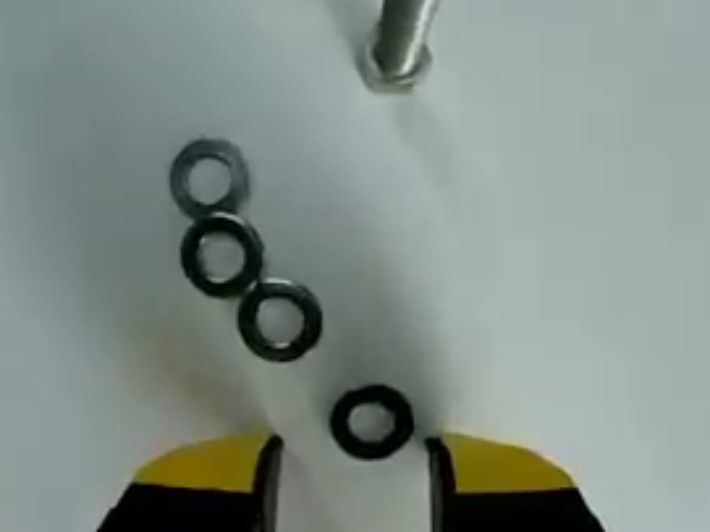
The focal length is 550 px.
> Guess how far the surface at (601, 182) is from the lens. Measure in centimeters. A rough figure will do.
Depth: 13 centimeters.
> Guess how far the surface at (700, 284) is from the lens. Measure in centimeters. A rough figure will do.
Depth: 13 centimeters.
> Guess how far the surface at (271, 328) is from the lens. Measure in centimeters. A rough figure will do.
Depth: 12 centimeters.
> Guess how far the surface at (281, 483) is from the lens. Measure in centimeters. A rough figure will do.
Depth: 13 centimeters.
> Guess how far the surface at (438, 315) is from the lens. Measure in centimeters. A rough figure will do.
Depth: 13 centimeters.
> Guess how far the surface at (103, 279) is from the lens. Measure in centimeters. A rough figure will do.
Depth: 12 centimeters.
